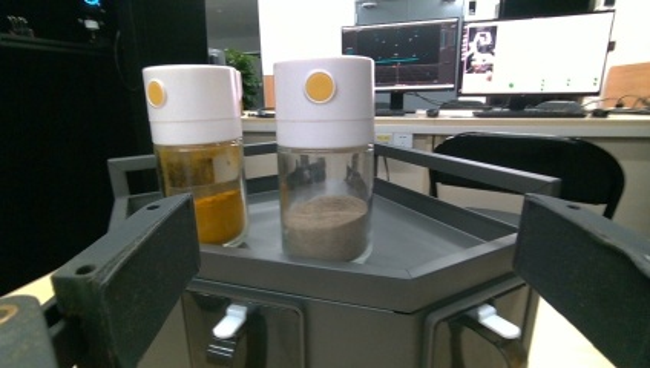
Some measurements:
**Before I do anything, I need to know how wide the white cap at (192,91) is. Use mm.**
About 59 mm.

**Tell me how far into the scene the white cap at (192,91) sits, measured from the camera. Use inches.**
Somewhere near 8.5 in.

